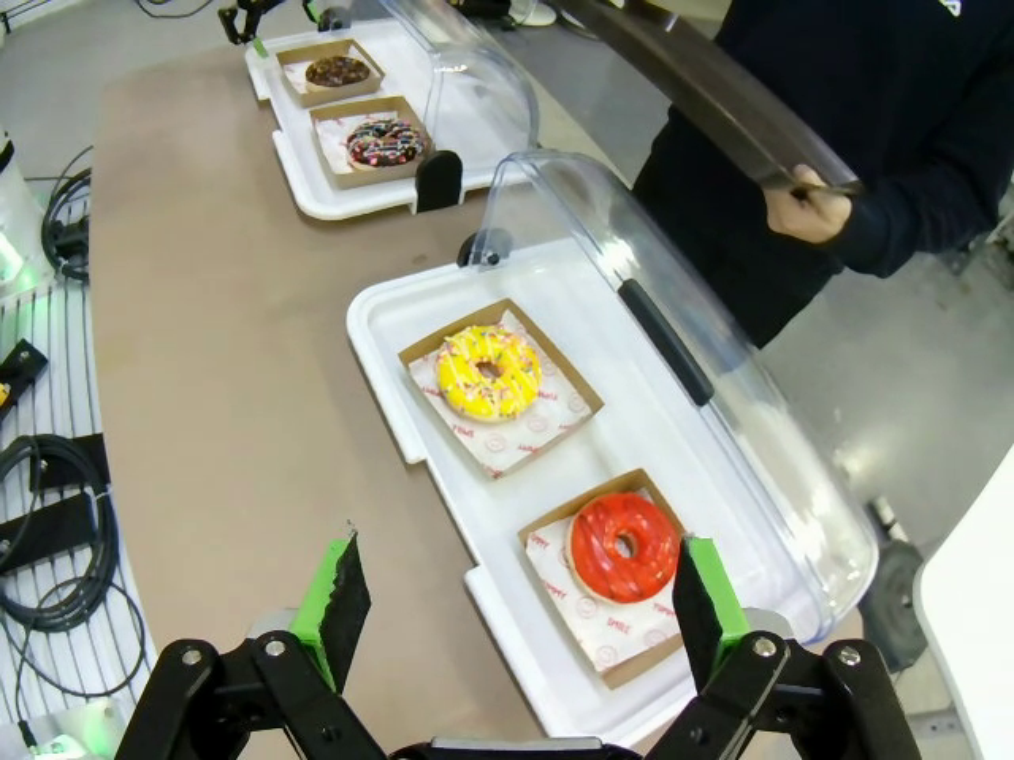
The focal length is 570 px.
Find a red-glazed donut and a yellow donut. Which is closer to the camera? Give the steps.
Red-glazed donut: at (618, 521), depth ≈ 45.2 cm
Yellow donut: at (487, 368), depth ≈ 50.9 cm
Comparison: 45.2 < 50.9
Closer to the camera: red-glazed donut
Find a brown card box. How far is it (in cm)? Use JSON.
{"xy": [631, 482], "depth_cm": 48.0}
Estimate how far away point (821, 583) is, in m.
0.296
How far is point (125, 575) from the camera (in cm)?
49.8
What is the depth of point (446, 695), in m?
0.394
